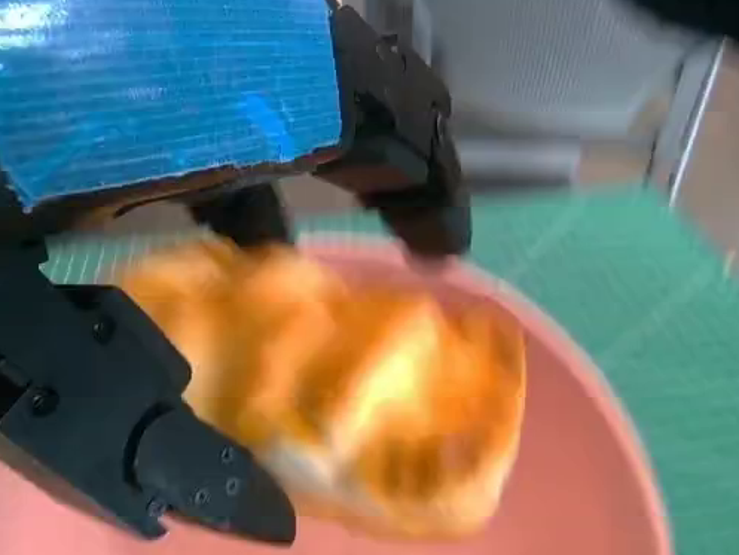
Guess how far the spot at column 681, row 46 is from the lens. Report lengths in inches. 32.9 inches
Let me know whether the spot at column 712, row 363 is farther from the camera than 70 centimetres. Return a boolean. false
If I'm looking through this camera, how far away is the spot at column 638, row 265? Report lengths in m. 0.369 metres
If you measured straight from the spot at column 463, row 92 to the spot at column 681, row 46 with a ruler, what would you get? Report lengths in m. 0.333 metres
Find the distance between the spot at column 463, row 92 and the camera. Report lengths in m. 1.014 metres
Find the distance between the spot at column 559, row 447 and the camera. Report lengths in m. 0.199 metres
